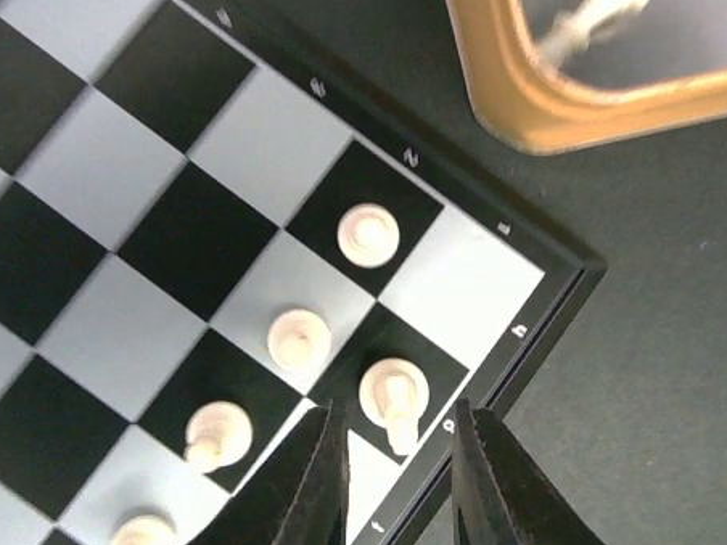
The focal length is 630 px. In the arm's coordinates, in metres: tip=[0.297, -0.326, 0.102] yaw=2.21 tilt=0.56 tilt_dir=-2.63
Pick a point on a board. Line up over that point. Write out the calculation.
Board: at (127, 161)
Going straight down, the gripper lands at: (383, 376)
Gap right in the picture ≈ -0.067 m
Gap up in the picture ≈ 0.055 m
Picture right, in the arm's axes = (cos(yaw), sin(yaw)) = (cos(2.21), sin(2.21)) = (-0.597, 0.803)
Picture up, in the arm's axes = (-sin(yaw), cos(yaw)) = (-0.803, -0.597)
Move = gap right × picture right + gap up × picture up = -0.067 × (-0.597, 0.803) + 0.055 × (-0.803, -0.597) = (-0.004, -0.087) m
Target = tip + move = (0.297, -0.326) + (-0.004, -0.087) = (0.293, -0.413) m
Distance to move = √((-0.004)² + (-0.087)²) = 0.087 m
Lined up before the move (within 0.02 m)? 0.087 ≥ 0.02, so no
